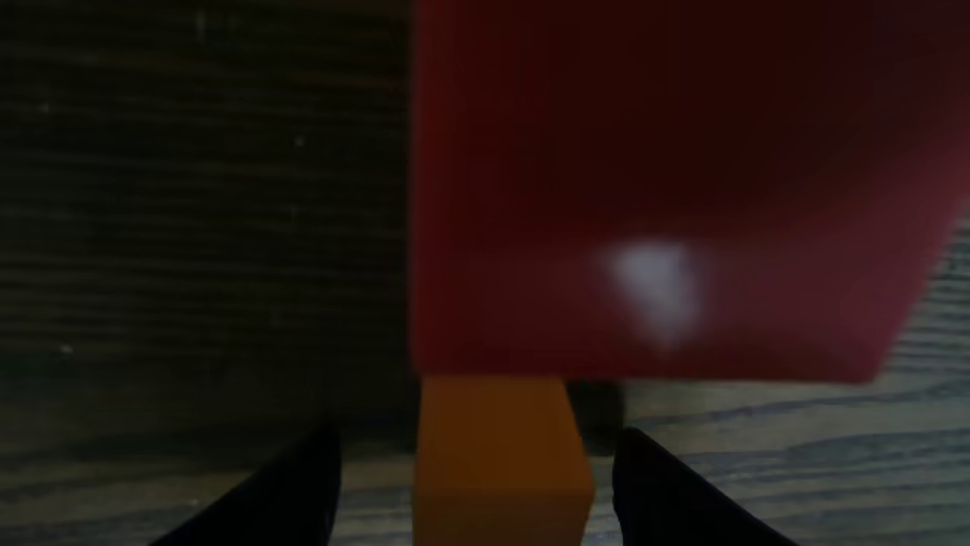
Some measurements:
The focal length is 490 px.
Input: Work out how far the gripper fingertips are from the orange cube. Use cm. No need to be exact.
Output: 3cm.
